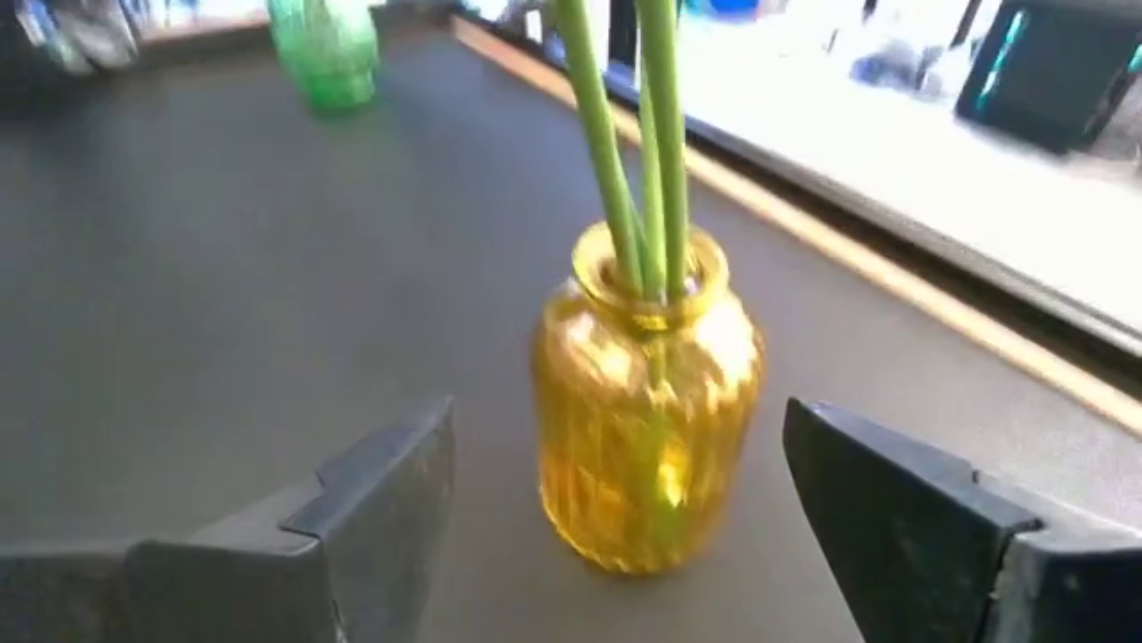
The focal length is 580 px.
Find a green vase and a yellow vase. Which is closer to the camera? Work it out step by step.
Green vase: at (323, 29), depth ~ 40.5 cm
Yellow vase: at (648, 368), depth ~ 12.8 cm
Comparison: 12.8 < 40.5
Closer to the camera: yellow vase
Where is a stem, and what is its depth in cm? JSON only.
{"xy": [593, 88], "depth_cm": 9.9}
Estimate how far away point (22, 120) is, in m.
0.385
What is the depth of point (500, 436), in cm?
21.1
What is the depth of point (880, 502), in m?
0.078
